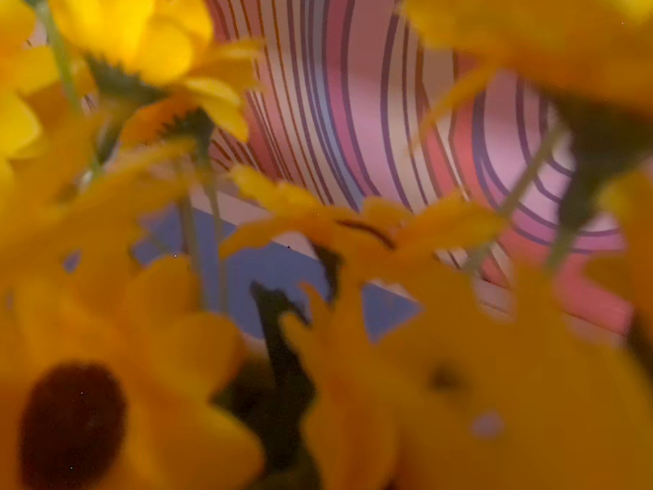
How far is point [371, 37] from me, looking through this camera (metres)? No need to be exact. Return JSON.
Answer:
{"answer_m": 0.36}
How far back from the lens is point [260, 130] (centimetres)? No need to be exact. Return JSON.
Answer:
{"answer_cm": 44}
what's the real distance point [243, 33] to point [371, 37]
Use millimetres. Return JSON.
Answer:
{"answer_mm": 101}
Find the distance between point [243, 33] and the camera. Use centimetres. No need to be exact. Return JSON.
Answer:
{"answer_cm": 38}
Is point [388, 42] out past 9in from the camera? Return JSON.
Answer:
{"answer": true}
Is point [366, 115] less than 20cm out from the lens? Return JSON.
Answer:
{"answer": false}
